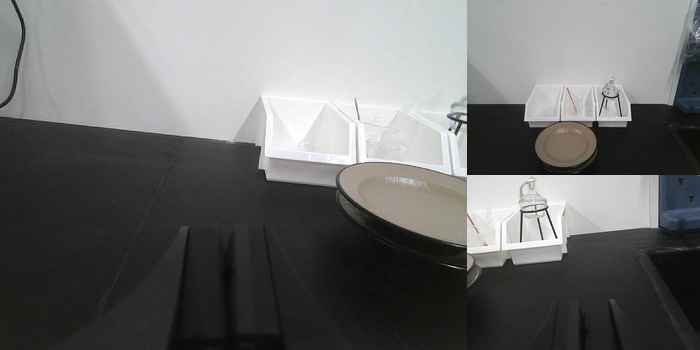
Input: I'm checking: the point at (548, 217) further than 0.91 m from the camera? Return JSON.
Output: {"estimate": false}
Input: From where this photo was taken, how far away is the point at (561, 317)? (in m) Return JSON.
Output: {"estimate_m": 0.099}
Input: What's the depth of the point at (512, 317) in this frame? (in m) Return JSON.
Output: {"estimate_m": 0.441}
Input: Going by depth from the camera, is the point at (517, 223) the nearer one relative to the point at (624, 314)? Return JSON.
Output: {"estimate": false}
Input: how about the point at (526, 204), is it farther than 0.31 m from the camera
Return JSON.
Output: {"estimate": true}
